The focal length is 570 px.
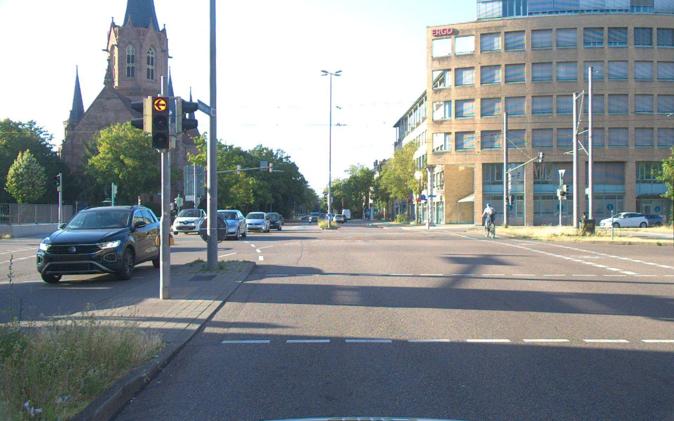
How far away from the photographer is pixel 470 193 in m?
76.0

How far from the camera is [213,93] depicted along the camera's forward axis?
1324cm

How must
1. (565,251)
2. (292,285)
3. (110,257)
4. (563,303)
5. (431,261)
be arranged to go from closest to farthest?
(563,303), (292,285), (110,257), (431,261), (565,251)

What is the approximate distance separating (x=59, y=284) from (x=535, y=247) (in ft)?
50.9

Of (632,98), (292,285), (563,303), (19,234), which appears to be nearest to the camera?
(563,303)

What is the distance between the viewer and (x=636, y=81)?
62474 millimetres

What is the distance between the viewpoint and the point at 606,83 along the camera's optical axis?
62379 mm

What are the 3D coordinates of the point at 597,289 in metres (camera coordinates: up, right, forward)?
(-1.47, 4.77, 10.61)

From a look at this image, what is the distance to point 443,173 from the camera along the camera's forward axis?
76096mm

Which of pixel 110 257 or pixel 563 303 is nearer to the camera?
pixel 563 303

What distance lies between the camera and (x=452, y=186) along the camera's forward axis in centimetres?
7607

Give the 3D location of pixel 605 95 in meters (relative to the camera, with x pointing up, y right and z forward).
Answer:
(11.68, 28.99, 62.41)

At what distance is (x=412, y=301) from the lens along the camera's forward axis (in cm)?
923

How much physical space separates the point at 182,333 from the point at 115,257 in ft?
19.8

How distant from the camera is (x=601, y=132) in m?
62.6

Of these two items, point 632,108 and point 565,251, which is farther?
point 632,108

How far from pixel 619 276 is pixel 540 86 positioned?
54.8 meters

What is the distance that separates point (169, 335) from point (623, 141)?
215 ft

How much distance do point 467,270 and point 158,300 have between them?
7370 mm

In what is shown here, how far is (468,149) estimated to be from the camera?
6489cm

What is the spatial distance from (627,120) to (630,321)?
2441 inches

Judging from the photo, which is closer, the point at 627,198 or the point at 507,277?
the point at 507,277

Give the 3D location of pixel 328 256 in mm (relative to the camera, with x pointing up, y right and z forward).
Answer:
(-1427, -445, 17283)
